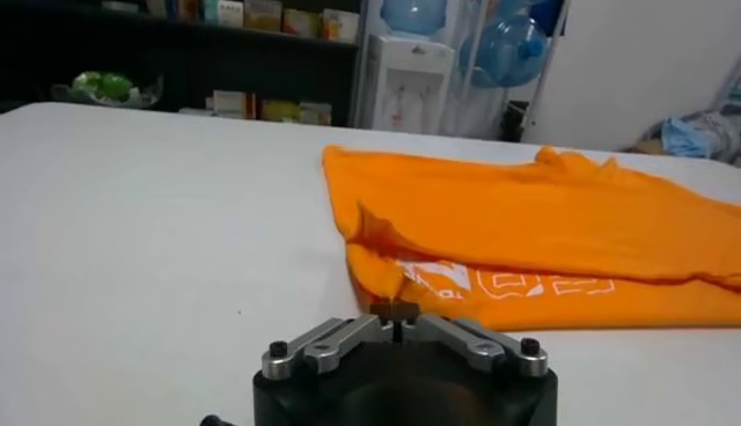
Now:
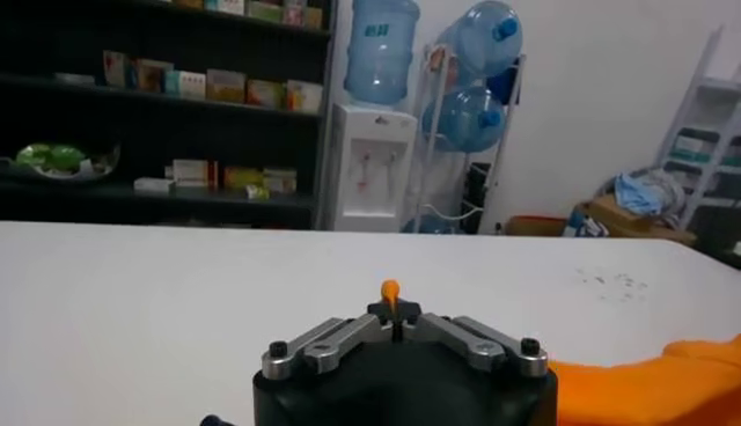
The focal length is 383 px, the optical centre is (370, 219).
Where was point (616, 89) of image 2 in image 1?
[676, 21]
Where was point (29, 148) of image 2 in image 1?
[83, 76]
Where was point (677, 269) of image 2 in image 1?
[715, 181]
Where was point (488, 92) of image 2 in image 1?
[531, 21]
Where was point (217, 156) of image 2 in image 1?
[254, 89]
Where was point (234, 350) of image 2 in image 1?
[291, 198]
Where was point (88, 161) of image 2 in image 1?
[136, 89]
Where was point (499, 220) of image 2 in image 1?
hidden
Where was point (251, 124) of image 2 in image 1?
[287, 56]
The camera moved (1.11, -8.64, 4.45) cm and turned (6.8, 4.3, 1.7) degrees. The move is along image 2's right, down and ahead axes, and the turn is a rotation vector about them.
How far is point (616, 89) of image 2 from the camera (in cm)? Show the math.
In image 1: (676, 21)
Lens distortion: small
Corrected for the turn = (676, 21) rotated by (-6.8, -4.3, -1.7) degrees = (613, 76)
Disparity in y = 76 - 89 = -13 px
Pixels from centre = 76 - 219 = -143 px
Depth = (focal length · move down - pixels from centre · move ahead) / disparity = (383 · (-8.64) - (-143) · 4.45) / (-13) = (-3309.12 - (-636.35)) / (-13) = -2672.77 / (-13) = 205.6 cm
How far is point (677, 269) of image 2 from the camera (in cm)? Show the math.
In image 1: (715, 181)
Lens distortion: small
Corrected for the turn = (715, 181) rotated by (-6.8, -4.3, -1.7) degrees = (664, 218)
Disparity in y = 218 - 269 = -51 px
Pixels from centre = 218 - 219 = -1 px
Depth = (focal length · move down - pixels from centre · move ahead) / disparity = (383 · (-8.64) - (-1) · 4.45) / (-51) = (-3309.12 - (-4.45)) / (-51) = -3304.67 / (-51) = 64.8 cm
